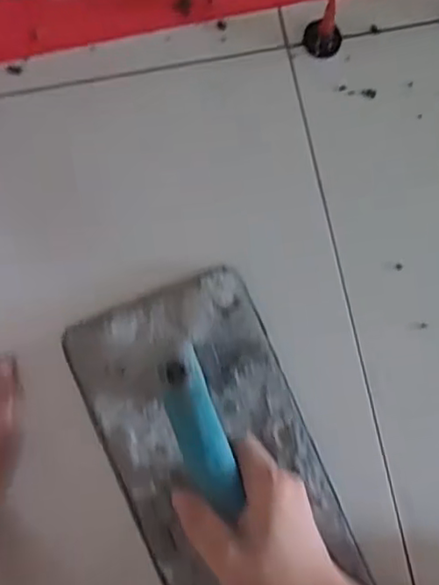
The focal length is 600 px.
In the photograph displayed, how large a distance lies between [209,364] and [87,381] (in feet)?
0.297

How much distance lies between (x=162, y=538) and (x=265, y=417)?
0.115 m

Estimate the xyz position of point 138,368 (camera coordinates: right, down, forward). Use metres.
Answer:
(-0.059, 0.059, 0.454)

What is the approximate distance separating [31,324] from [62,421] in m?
0.083

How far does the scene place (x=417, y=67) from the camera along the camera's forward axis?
19.87 inches

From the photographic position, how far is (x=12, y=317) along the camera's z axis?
50.6 centimetres

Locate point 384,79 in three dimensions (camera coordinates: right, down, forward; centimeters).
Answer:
(13.5, -17.0, 50.1)

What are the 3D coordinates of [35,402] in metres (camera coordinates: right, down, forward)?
(-0.146, 0.090, 0.497)

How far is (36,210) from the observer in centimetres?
52.1

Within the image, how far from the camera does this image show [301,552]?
1.131 feet

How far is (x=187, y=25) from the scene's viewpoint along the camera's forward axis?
1.664 ft

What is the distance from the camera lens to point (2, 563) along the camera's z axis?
17.35 inches

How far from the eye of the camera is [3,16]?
0.498 m

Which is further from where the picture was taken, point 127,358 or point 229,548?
point 127,358

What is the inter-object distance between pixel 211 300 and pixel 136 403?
95 millimetres

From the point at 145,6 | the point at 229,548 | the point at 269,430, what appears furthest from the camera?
the point at 145,6

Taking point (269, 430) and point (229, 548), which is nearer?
point (229, 548)

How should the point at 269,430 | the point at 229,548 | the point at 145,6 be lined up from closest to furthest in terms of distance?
the point at 229,548, the point at 269,430, the point at 145,6

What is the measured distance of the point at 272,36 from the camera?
506 millimetres

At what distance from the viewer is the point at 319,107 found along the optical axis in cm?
50.3

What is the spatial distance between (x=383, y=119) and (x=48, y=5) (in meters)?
0.270

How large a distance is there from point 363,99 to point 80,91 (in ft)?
0.740

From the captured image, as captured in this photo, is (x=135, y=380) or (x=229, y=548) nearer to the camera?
(x=229, y=548)
